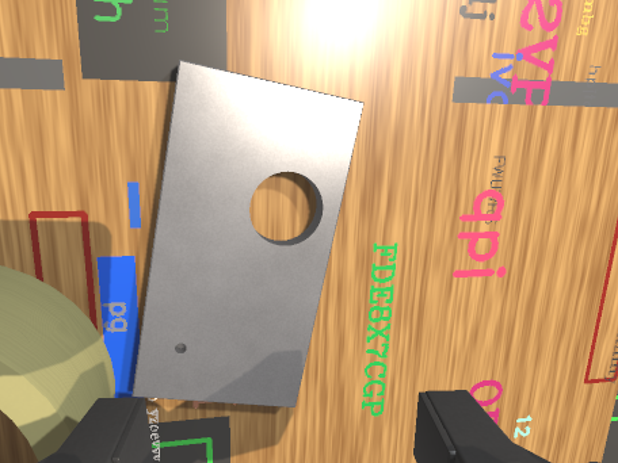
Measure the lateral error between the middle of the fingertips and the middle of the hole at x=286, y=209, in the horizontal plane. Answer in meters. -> 0.04 m
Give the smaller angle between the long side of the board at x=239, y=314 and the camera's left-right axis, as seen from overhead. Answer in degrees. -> 78 deg
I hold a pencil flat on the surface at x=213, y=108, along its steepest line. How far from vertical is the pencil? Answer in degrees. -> 90 deg
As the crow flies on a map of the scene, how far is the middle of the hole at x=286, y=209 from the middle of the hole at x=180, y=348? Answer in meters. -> 0.06 m
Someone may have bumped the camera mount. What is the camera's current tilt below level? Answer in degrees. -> 71 deg
